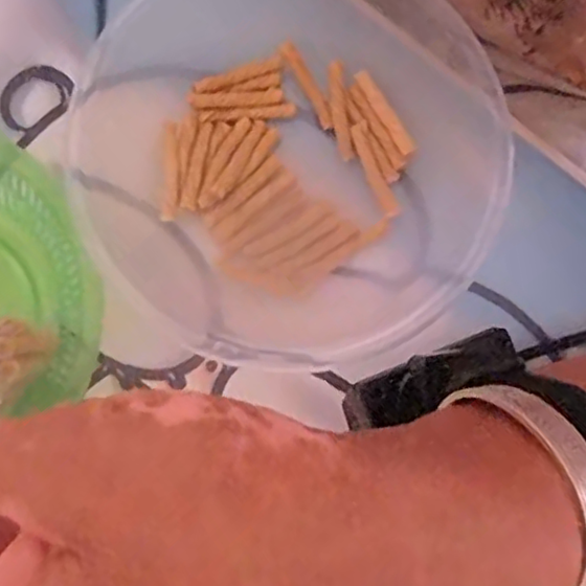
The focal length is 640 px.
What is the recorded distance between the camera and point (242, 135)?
0.29 m

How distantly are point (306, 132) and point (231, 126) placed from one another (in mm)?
35

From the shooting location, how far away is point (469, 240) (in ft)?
0.96

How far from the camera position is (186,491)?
14.1cm

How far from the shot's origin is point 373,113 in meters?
0.29

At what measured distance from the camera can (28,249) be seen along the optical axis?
11.46 inches

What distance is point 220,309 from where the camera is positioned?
29.8 cm

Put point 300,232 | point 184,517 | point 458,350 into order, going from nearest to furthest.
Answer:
point 184,517
point 458,350
point 300,232

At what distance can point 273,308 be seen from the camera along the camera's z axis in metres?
0.30

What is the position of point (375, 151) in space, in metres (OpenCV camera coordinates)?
(0.038, -0.067, 0.293)

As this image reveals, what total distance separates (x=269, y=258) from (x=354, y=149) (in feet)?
0.21

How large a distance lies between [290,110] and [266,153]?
0.078 ft

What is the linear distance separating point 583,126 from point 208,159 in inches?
7.85

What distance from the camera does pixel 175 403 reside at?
0.15m

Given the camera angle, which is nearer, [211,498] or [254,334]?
[211,498]

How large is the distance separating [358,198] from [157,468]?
0.18m

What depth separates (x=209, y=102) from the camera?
11.22 inches

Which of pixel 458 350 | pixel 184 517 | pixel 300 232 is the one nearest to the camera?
pixel 184 517

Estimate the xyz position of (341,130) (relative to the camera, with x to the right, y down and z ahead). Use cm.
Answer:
(2.2, -7.7, 29.5)

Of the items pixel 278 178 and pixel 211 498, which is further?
pixel 278 178

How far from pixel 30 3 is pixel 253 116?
129mm

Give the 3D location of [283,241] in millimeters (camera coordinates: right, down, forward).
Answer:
(-5, -25, 293)

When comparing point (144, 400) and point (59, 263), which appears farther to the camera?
point (59, 263)
